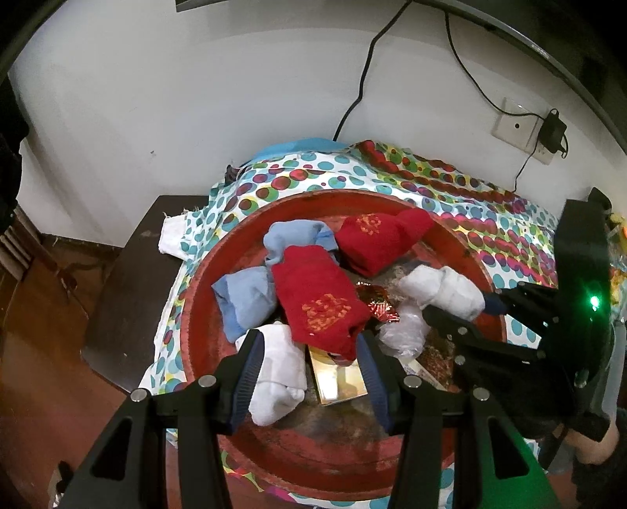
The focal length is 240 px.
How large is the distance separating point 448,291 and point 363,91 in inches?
13.56

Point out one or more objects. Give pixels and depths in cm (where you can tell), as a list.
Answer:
- wall socket (517, 129)
- red foil wrapper (376, 305)
- red rolled sock (317, 301): 16.9 cm
- yellow box (338, 382): 17.7 cm
- round red tray (211, 297): 23.3 cm
- clear plastic bag (403, 333)

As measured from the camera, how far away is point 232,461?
159 mm

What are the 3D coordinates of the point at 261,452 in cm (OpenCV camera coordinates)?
(-4.0, 15.4, 15.8)

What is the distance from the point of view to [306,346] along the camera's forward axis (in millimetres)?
197

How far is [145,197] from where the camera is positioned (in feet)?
2.015

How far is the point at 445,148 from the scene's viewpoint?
0.357 m

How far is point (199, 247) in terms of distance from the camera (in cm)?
39.4

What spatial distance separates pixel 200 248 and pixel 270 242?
210 millimetres

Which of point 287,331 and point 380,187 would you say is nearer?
point 287,331

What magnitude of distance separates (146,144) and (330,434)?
68.7cm

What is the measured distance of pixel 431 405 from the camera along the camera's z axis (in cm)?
6.1

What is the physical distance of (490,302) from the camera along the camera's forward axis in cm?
15.4

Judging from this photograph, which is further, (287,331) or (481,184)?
(481,184)

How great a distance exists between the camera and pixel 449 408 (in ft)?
0.208

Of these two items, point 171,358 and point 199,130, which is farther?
point 199,130

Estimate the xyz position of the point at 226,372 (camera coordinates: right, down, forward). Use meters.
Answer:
(-0.032, 0.040, 0.084)

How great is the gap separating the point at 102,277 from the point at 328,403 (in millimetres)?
1378
